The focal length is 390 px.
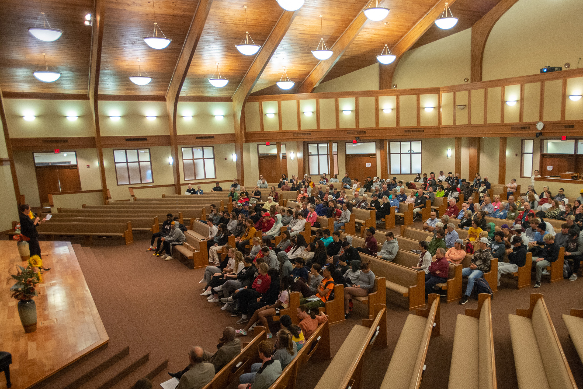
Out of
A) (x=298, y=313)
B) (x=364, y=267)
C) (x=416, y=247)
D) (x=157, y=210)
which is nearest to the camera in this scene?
(x=298, y=313)

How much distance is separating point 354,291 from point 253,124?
12.0m

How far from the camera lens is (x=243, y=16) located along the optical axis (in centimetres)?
1142

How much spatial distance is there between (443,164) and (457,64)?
3973 mm

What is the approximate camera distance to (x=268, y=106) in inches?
643

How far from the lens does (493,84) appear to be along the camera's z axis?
1327 cm

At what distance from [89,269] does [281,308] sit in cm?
460

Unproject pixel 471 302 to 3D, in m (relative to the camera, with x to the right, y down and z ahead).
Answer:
(2.68, 1.61, 5.78)

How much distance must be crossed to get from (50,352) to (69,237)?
815 centimetres

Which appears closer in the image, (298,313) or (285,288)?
(298,313)

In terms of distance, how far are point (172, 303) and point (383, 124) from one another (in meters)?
11.7

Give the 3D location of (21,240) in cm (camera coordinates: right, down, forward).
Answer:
(-508, 86, 730)

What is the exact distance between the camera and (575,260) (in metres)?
6.37

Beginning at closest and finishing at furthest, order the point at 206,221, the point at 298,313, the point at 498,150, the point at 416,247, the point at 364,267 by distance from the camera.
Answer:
the point at 298,313 < the point at 364,267 < the point at 416,247 < the point at 206,221 < the point at 498,150

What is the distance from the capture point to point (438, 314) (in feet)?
15.4

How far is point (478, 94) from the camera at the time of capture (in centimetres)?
1373

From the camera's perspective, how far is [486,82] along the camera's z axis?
531 inches

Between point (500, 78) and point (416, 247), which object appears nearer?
point (416, 247)

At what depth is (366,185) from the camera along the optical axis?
1382 centimetres

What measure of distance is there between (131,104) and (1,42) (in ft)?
16.0

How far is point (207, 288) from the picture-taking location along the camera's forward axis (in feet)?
22.8

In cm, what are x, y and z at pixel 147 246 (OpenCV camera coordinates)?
(-384, 138, 1036)

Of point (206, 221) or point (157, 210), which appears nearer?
point (206, 221)
